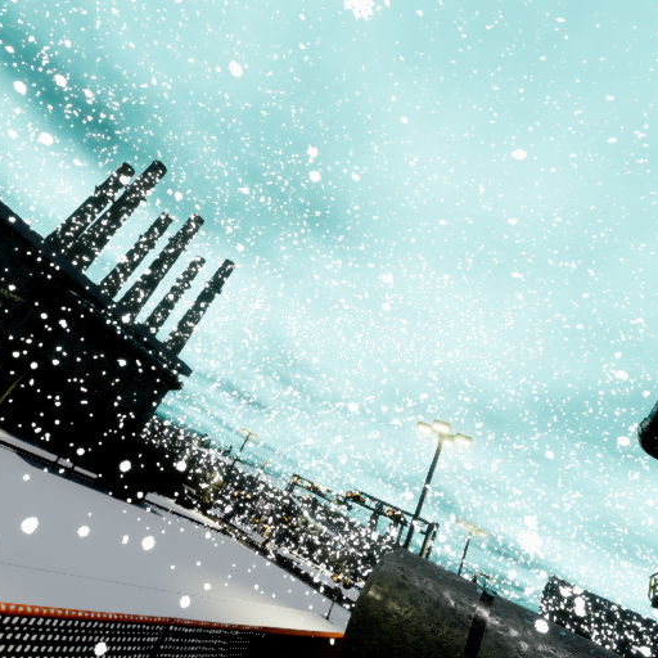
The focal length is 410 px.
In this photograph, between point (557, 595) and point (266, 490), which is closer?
point (557, 595)

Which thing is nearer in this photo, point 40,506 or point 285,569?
point 40,506

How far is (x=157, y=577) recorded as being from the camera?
44.5 feet

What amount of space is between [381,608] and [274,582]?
26297 millimetres

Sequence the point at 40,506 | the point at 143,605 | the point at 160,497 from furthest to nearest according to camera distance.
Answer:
the point at 160,497 > the point at 40,506 > the point at 143,605

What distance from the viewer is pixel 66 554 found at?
10.9m

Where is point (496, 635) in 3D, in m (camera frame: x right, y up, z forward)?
(1.75, -3.25, 4.49)

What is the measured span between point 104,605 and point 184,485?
41.7 m

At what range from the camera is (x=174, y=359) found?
34.4m

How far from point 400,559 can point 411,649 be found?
1.02m

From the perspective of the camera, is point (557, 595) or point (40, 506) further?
point (557, 595)

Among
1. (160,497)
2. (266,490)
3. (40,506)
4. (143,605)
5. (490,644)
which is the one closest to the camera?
(490,644)

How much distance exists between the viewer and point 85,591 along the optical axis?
8.59m

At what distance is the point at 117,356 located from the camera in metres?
31.0

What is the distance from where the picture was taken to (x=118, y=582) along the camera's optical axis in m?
10.2

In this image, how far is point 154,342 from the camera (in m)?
32.4

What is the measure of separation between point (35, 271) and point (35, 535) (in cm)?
1988

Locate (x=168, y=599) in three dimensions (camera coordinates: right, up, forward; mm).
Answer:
(-4511, -7559, 11144)

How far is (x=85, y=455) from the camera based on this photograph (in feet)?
74.2

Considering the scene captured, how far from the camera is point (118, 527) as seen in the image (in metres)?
17.6

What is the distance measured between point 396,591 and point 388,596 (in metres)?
0.11

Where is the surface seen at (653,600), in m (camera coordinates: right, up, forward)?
(14.19, -12.03, 19.24)

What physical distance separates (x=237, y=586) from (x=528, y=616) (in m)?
18.3
